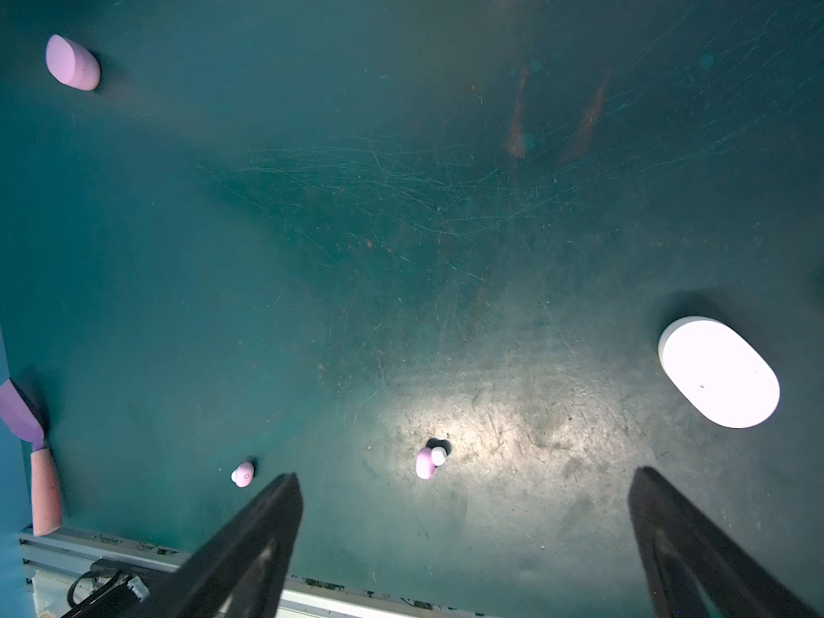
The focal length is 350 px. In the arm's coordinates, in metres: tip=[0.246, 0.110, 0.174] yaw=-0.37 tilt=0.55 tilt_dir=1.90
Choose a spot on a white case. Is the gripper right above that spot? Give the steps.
White case: at (718, 372)
Where the gripper would land: (536, 350)
Gap right in the image ≈ 0.098 m
Gap up in the image ≈ 0.002 m
Image right, in the arm's axes = (cos(yaw), sin(yaw)) = (cos(-0.37), sin(-0.37)) = (0.932, -0.362)
Image up, in the arm's axes = (-sin(yaw), cos(yaw)) = (0.362, 0.932)
Move = gap right × image right + gap up × image up = 0.098 × (0.932, -0.362) + 0.002 × (0.362, 0.932) = (0.092, -0.034) m
Target = tip + move = (0.246, 0.110) + (0.092, -0.034) = (0.338, 0.076) m
Length of the move = √(0.092² + (-0.034)²) = 0.098 m
Lined up (within 0.02 m)? 0.098 ≥ 0.02, so no
